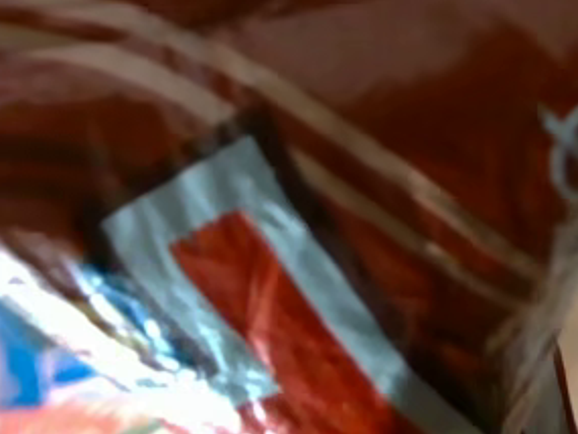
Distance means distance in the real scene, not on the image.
Say how far pixel (392, 422) is from pixel (242, 297). Roughly is fine. Reply in plain English. Pixel (242, 297) lies at a distance from pixel (392, 422) of about 2 centimeters.
i need the depth for pixel (242, 297)
Roughly is fine. Reply in plain English. Pixel (242, 297) is at a depth of 6 centimeters.
Work out how far pixel (252, 270) is from the camera's viewpoint. Roughly is fine. Reply in plain English. The range from the camera to pixel (252, 270) is 6 centimeters.
Q: distance between pixel (82, 138) and pixel (252, 270)? Roughly is fine. Reply in plain English. The distance of pixel (82, 138) from pixel (252, 270) is about 2 centimeters.
What is the Euclidean distance between pixel (228, 242) and pixel (17, 274)? Roughly is fine. Reply in plain English. The actual distance between pixel (228, 242) and pixel (17, 274) is close to 2 centimeters.
What's the z-distance of pixel (165, 234) from the camera? Roughly is fine. Reply in plain English. Pixel (165, 234) sits 7 centimeters from the camera.
What's the z-distance of pixel (17, 274) from the camera? Roughly is fine. Reply in plain English. The estimated depth of pixel (17, 274) from the camera is 7 centimeters.
what is distance of pixel (392, 422) to the camera
Roughly is fine. Reply in plain English. From the lens, pixel (392, 422) is about 6 centimeters away.
